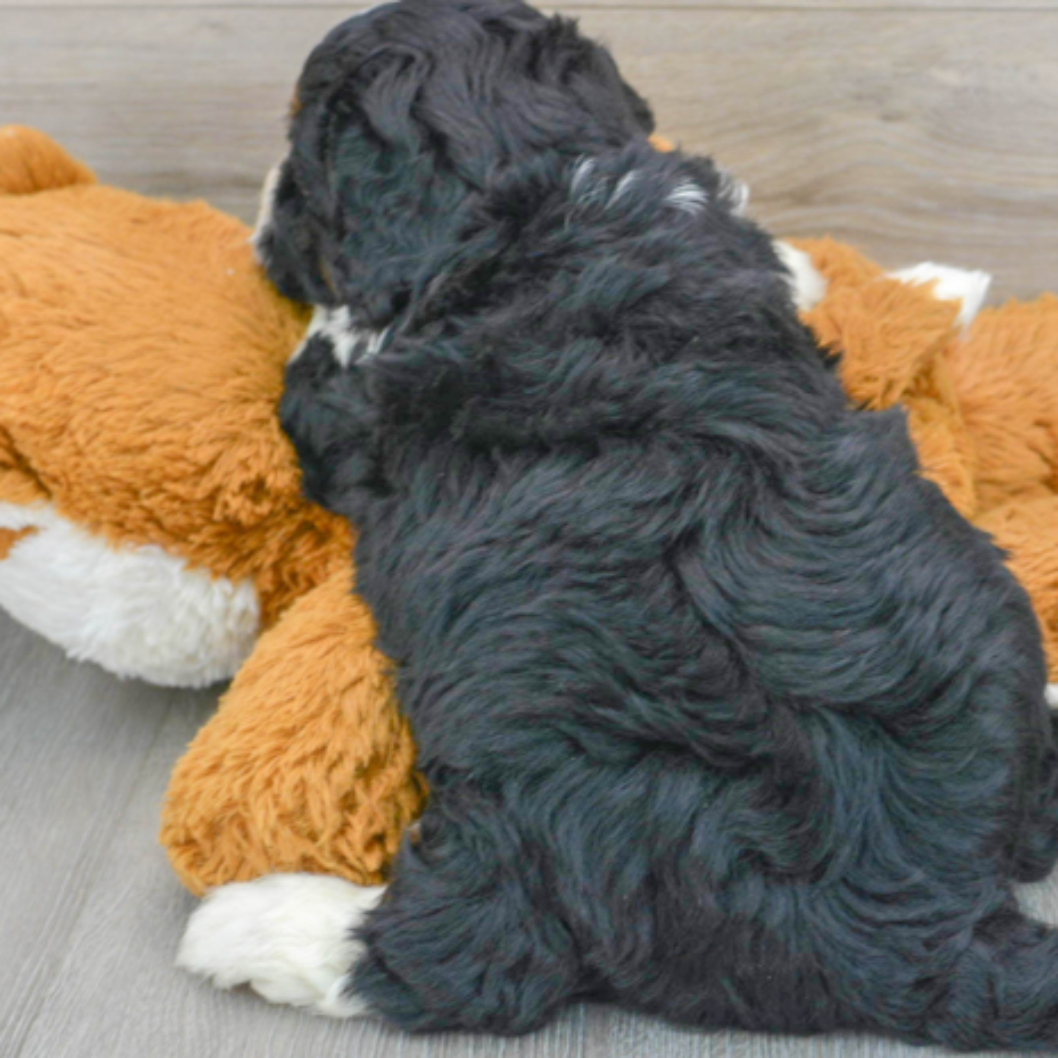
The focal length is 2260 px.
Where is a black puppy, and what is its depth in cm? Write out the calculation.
Position in the image: (656, 601)
Edge pixels: (319, 46), (938, 1038)
Span in the image = √((938 - 319)² + (1038 - 46)²) = 1169 px
True span ≈ 32.5 cm
Depth = focal length × true span / span in the image = 2260 × 32.5 / 1169 = 62.8 cm
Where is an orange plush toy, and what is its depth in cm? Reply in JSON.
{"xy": [1009, 415], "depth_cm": 78.9}
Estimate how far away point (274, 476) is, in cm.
70.3
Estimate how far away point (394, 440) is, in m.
0.661
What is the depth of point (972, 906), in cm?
61.8
